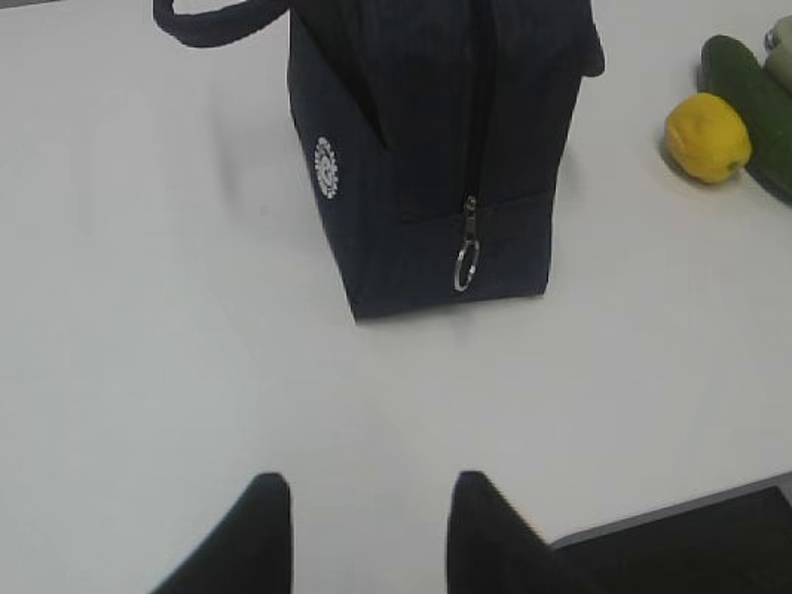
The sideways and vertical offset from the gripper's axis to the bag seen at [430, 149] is 0.03 m right and 0.04 m up.
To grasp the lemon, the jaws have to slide right.
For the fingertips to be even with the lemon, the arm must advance 0.39 m.
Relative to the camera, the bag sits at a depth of 0.33 m.
